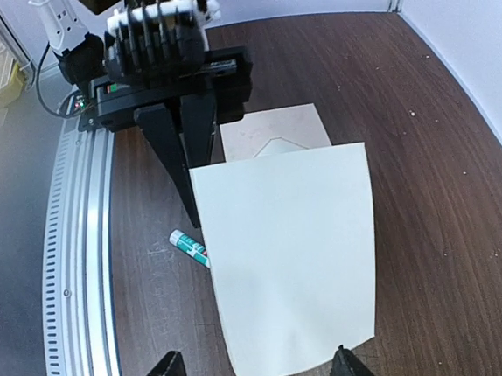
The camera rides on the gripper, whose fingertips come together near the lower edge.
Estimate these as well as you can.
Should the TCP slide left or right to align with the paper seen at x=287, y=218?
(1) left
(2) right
2
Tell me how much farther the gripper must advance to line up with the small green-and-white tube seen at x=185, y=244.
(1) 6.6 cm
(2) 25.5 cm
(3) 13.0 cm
2
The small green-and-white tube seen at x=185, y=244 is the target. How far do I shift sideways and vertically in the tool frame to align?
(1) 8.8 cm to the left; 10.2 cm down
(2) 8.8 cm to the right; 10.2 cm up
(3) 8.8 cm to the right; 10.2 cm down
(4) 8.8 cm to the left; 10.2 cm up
1
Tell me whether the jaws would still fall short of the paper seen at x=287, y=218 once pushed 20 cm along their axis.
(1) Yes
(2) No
2
